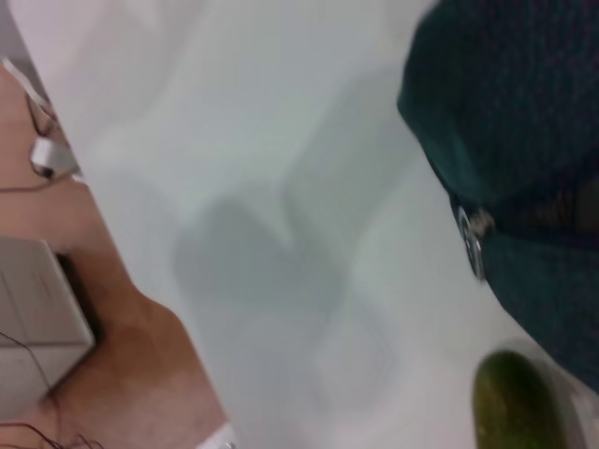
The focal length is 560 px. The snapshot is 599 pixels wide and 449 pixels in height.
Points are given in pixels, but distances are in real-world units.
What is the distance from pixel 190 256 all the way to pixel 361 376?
0.524 feet

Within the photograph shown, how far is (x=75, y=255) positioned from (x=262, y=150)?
155.4 cm

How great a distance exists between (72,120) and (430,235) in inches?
13.39

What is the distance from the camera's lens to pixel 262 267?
0.405m

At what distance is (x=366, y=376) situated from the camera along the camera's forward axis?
36.5cm

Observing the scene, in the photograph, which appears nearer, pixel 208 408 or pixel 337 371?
pixel 337 371

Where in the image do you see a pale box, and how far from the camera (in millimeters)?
[33,309], 1518 millimeters

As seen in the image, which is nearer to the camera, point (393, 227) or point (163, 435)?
point (393, 227)

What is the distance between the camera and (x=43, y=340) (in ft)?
4.863

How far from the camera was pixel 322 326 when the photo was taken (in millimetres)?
381

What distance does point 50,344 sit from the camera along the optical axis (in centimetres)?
149.9

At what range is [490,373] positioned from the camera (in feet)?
0.997

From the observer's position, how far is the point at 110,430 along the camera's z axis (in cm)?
164.3

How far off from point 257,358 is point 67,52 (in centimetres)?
33.5

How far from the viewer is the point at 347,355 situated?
37.2 centimetres

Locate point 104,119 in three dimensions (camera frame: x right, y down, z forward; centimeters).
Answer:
(-17.2, -9.2, 48.7)

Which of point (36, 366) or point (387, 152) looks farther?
point (36, 366)

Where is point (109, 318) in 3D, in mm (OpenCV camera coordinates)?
(-581, 273, 1690)
